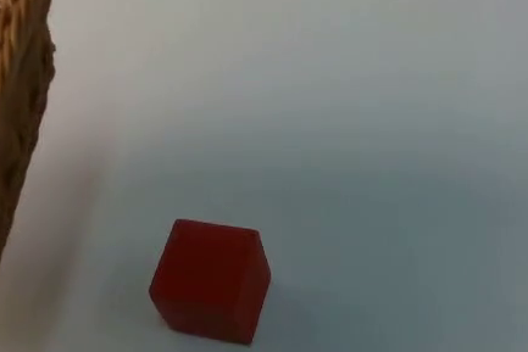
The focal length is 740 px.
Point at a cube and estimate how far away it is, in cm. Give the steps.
Pixel: (210, 281)
Edge pixels: (198, 336), (222, 225)
Size in the image = √((222 − 198)² + (336 − 225)²) = 114 px
Physical size ≈ 6.6 cm
Distance from the camera = focal length × physical size ÷ size in the image = 740 × 6.6 ÷ 114 = 42.8 cm
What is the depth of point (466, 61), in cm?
50.3
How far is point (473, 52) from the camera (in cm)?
50.6
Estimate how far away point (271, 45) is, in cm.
54.3
